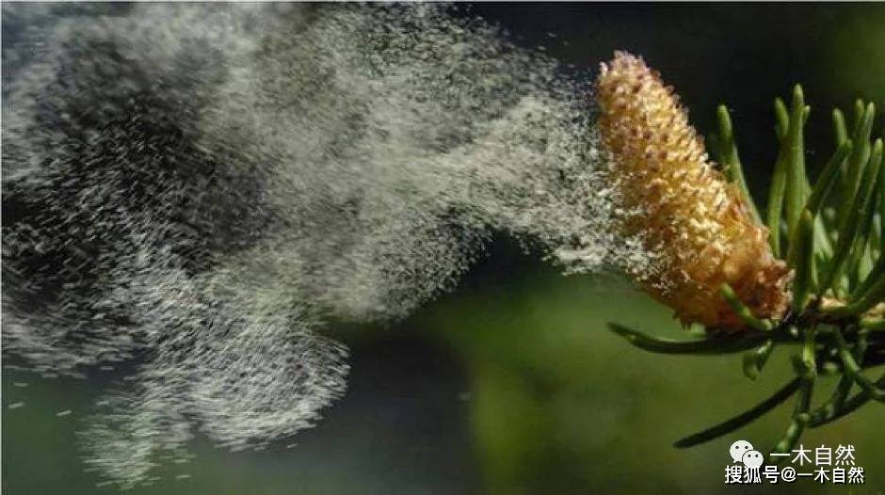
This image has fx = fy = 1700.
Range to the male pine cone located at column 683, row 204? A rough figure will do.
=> The male pine cone located at column 683, row 204 appears at a camera distance of 15 cm.
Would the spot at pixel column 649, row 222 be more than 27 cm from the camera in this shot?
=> No.
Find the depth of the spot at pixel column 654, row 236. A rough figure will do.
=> The distance between the lens and the spot at pixel column 654, row 236 is 15 cm.
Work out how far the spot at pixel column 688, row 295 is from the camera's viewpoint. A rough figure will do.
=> The depth of the spot at pixel column 688, row 295 is 15 cm.
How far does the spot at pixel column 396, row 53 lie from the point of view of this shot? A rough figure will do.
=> The spot at pixel column 396, row 53 lies at roughly 20 cm from the camera.
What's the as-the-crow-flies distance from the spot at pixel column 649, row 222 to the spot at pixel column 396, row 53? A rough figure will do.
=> The actual distance between the spot at pixel column 649, row 222 and the spot at pixel column 396, row 53 is close to 6 cm.
